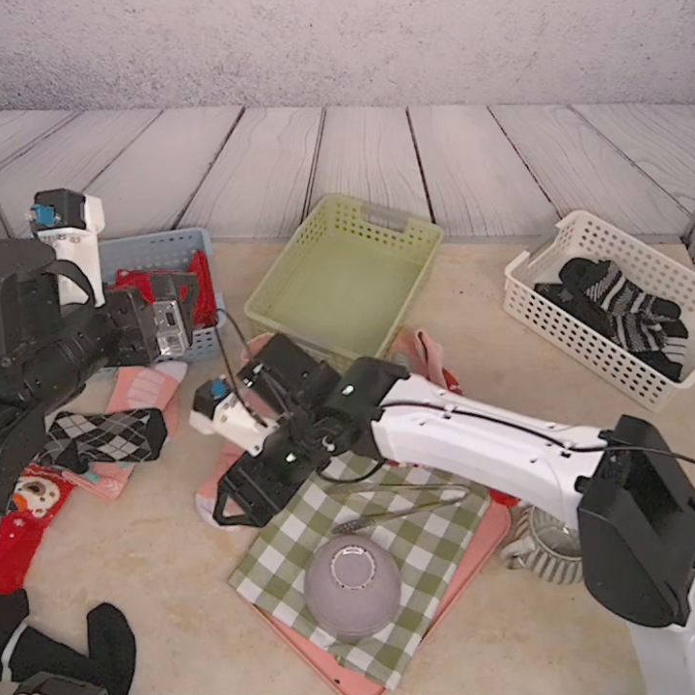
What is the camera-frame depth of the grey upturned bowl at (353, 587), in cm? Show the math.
Opposite edges: (303, 587), (403, 587)
Physical span ~ 11.5 cm
Apparent span = 403 - 303 = 100 px
Focal length ~ 730 px
Distance = focal length * physical span / apparent span = 730 * 11.5 / 100 = 84.0 cm
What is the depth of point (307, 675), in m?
0.80
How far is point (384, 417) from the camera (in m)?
0.60
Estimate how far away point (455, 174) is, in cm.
117.8
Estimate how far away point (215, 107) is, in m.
1.08
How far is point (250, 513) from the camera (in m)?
0.73
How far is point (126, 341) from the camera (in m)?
0.58
